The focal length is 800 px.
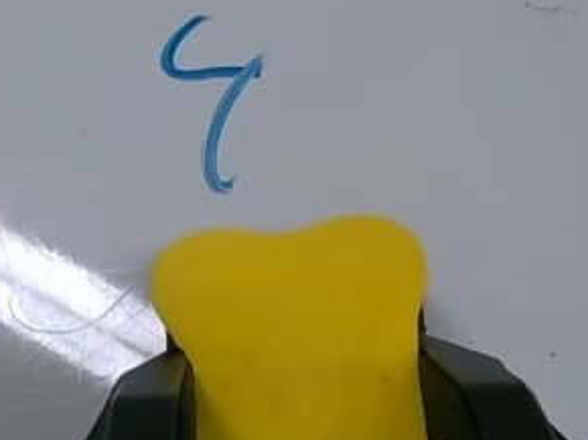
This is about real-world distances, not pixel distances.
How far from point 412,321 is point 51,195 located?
0.194 ft

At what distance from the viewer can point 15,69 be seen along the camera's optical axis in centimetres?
13.2

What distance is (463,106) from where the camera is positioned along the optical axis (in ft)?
0.422

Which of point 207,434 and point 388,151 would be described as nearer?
point 207,434

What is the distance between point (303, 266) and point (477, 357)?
0.95 inches

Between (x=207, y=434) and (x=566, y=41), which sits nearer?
(x=207, y=434)

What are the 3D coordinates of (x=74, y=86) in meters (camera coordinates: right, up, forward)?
(-0.036, 0.022, 0.130)

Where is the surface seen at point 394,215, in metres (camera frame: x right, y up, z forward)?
(0.015, 0.000, 0.121)

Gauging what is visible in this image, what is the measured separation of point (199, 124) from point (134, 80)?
0.014 meters

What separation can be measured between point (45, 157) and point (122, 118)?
14mm

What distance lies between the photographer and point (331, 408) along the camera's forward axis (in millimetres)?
91

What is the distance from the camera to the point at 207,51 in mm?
134

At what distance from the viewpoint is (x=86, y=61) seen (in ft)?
0.435

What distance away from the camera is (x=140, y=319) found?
114mm

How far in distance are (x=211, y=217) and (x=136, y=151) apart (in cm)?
1.7

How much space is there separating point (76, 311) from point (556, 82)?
3.20 inches

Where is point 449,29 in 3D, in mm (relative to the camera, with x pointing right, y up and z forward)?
(25, 30, 135)

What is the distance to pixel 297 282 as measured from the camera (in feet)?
0.332

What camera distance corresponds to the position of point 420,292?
101 mm

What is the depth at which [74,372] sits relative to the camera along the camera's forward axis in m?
0.110

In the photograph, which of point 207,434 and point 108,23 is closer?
point 207,434
